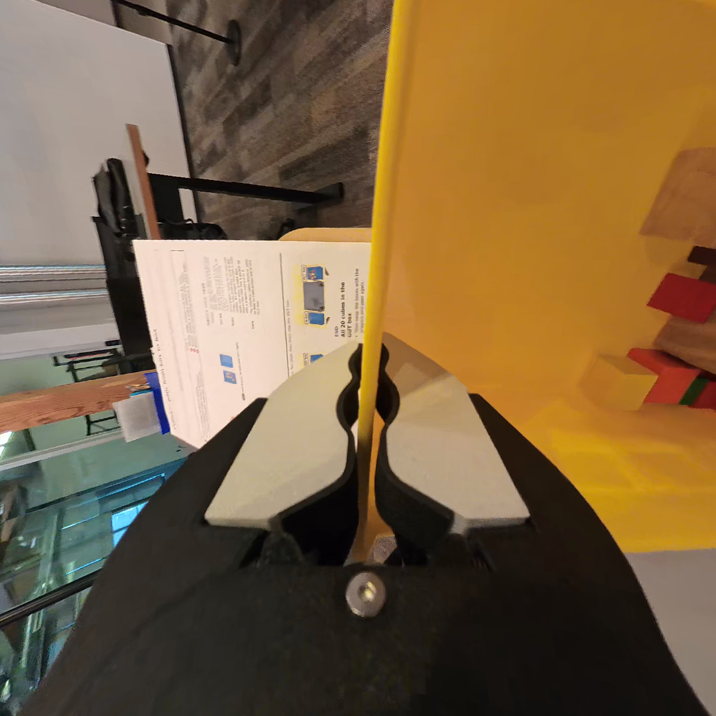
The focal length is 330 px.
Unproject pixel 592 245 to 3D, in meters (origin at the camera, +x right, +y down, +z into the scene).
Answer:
(0.122, -0.057, 0.167)

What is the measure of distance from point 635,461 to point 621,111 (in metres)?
0.163

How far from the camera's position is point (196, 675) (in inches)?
1.62

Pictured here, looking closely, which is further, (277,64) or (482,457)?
(277,64)

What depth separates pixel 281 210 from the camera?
2.408 m

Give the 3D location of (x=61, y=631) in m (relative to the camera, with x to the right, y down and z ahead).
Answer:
(-4.340, 4.051, 4.880)

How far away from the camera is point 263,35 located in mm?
2154

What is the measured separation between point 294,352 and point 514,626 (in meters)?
0.328

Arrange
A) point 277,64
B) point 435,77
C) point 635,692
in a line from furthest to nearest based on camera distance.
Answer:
point 277,64 → point 435,77 → point 635,692

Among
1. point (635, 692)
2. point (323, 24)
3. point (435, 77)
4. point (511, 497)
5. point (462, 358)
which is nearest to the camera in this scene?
point (635, 692)

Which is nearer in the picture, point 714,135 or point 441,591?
point 441,591

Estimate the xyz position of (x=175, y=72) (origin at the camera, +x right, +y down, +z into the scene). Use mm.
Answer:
(-1914, -3004, 3640)

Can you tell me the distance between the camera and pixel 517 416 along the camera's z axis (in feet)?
0.594

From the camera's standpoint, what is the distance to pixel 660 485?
144mm

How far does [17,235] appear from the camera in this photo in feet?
10.474

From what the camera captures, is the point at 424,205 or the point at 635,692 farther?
the point at 424,205

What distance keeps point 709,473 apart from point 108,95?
191.45 inches

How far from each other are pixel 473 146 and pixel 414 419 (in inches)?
5.24

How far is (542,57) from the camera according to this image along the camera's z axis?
13.8 cm

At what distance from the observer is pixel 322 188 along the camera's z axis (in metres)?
1.897

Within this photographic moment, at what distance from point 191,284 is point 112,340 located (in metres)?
3.582

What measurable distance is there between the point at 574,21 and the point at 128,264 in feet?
6.793

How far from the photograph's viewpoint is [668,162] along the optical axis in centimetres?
15.3
